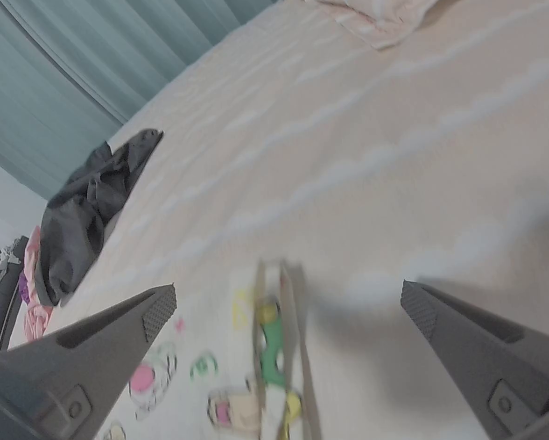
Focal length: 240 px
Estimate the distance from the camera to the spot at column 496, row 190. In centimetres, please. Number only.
9.2
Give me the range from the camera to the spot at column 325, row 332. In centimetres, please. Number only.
11.6
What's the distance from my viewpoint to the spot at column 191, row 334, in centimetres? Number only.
16.1
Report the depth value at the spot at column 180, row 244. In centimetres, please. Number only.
22.5
